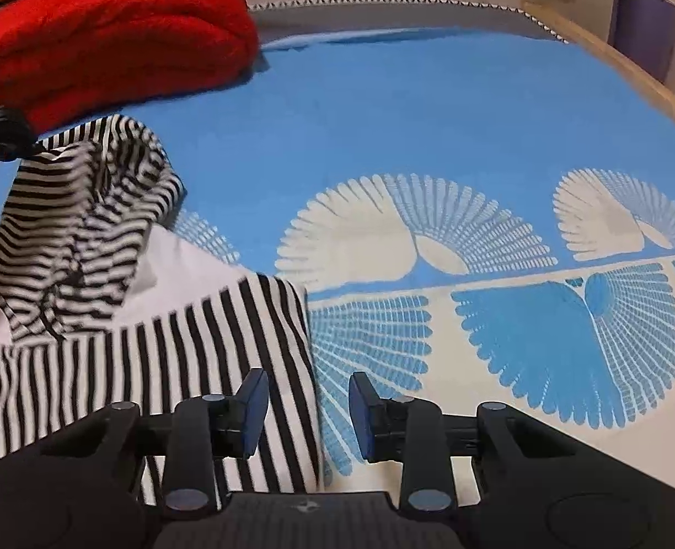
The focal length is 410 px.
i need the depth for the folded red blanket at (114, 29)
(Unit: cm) About 46.0 cm
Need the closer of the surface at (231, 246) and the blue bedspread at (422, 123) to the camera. The surface at (231, 246)
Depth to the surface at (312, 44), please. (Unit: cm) About 71.9 cm
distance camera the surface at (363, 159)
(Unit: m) About 0.454 m
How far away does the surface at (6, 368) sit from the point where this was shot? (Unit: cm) About 26.2 cm
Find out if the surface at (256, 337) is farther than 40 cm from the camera No
